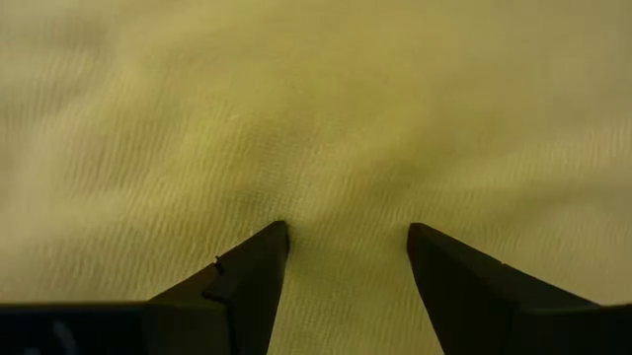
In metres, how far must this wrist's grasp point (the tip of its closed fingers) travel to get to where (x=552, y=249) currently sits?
0.072

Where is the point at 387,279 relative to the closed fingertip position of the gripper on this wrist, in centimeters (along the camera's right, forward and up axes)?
(1.3, -0.3, -1.4)

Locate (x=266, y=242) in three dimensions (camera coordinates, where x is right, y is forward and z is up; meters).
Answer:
(-0.014, 0.088, -0.017)

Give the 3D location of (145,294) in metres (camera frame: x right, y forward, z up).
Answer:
(-0.056, 0.103, -0.037)

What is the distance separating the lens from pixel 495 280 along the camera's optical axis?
66mm

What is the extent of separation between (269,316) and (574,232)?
4.24 inches

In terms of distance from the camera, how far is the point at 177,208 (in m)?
0.100

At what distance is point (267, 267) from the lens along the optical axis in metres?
0.081

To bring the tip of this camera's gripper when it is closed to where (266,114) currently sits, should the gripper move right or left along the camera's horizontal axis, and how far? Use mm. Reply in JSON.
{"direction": "left", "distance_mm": 26}

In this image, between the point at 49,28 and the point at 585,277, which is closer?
the point at 49,28

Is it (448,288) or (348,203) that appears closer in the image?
(448,288)

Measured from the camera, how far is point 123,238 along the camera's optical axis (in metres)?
0.100

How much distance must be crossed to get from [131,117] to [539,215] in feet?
0.449

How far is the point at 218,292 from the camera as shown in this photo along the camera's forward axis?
0.061 metres

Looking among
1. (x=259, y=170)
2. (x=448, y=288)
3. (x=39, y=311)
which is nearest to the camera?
(x=39, y=311)

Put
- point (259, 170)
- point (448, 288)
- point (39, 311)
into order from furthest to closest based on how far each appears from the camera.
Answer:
point (259, 170), point (448, 288), point (39, 311)

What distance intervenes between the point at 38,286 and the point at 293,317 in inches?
3.22

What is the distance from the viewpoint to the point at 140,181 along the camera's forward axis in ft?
0.325

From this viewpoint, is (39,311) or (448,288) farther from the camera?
(448,288)

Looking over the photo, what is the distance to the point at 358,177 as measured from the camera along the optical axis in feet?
0.331

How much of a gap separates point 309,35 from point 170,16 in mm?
42

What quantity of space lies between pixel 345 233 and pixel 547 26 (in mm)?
95

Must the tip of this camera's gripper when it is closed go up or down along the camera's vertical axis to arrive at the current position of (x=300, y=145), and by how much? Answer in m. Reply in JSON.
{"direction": "up", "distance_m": 0.030}

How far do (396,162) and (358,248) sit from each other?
31 millimetres

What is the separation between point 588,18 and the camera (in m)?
0.105

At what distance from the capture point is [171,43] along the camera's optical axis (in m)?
0.096

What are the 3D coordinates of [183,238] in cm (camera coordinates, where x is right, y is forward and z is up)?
(-4.3, 10.1, -1.8)
